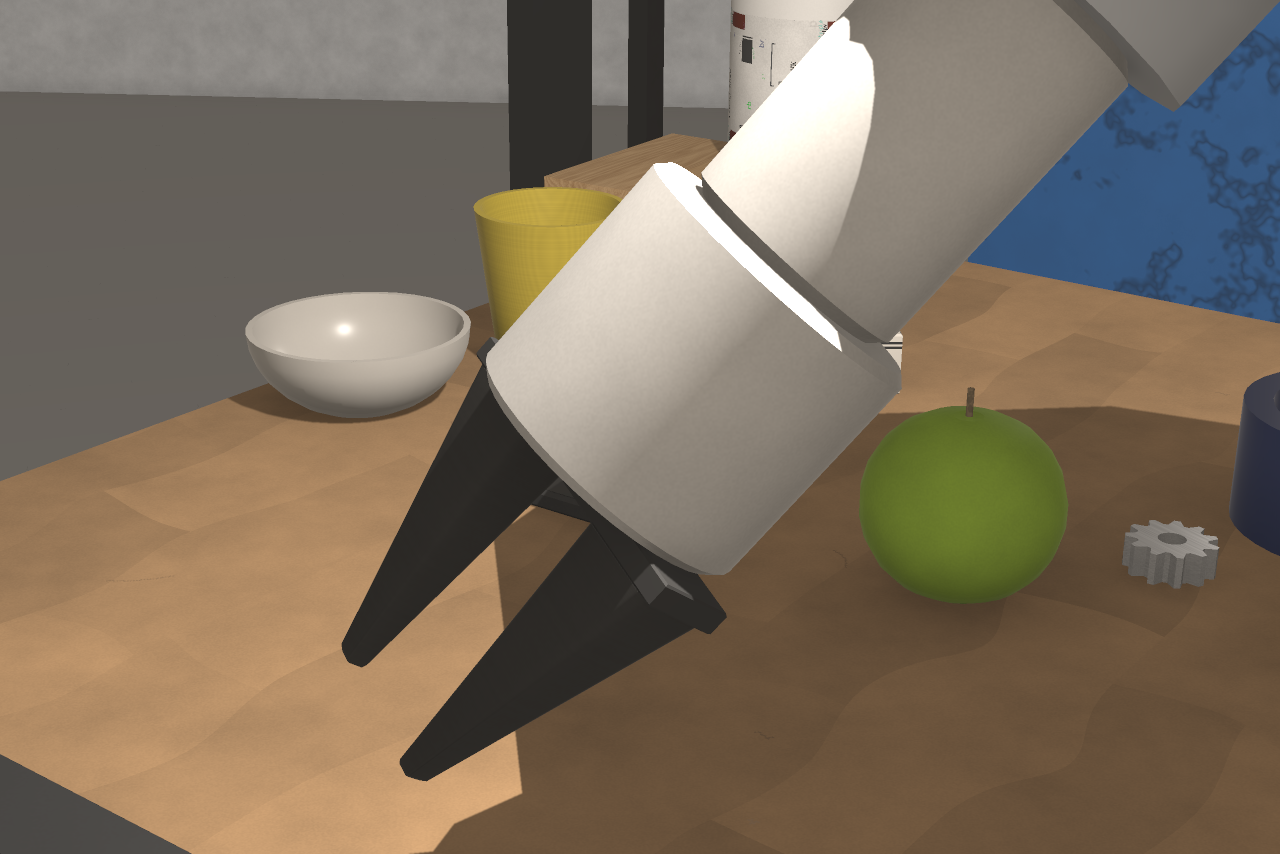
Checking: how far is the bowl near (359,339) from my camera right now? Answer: ~89.5 cm
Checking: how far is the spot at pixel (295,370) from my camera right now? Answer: ~81.2 cm
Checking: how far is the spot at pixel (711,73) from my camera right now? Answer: ~434.5 cm
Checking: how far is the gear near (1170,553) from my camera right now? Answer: ~69.3 cm
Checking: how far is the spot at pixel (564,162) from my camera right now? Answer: ~243.6 cm
